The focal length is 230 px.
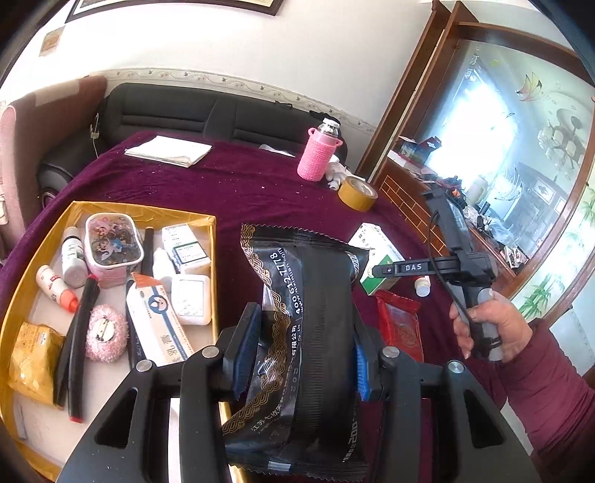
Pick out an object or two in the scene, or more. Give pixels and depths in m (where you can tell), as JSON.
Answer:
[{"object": "pink knitted flask", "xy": [318, 156], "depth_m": 0.577}, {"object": "box", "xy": [379, 260], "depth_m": 0.332}, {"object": "gold tray", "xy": [214, 260]}]

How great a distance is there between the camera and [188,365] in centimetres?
6.7

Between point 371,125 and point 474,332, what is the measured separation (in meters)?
1.99

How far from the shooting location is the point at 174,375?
0.217 ft

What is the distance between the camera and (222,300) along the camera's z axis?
244 mm

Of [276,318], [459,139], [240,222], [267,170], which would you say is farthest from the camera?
[459,139]

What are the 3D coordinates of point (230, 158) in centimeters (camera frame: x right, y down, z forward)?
(-18.2, -24.9, 55.3)

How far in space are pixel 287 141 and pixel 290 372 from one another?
1.59 metres

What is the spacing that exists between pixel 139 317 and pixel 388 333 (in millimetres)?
282

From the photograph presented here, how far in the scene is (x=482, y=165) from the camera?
3.024 feet

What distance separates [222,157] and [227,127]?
2.957 ft

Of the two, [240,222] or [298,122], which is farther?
[298,122]

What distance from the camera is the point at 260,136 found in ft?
4.45

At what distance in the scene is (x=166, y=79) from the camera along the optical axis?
1053mm

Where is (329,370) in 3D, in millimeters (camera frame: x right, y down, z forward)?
(12, 45, 78)

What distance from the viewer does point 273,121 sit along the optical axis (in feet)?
4.44

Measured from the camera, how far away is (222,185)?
43.5 cm

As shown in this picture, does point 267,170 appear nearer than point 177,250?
No
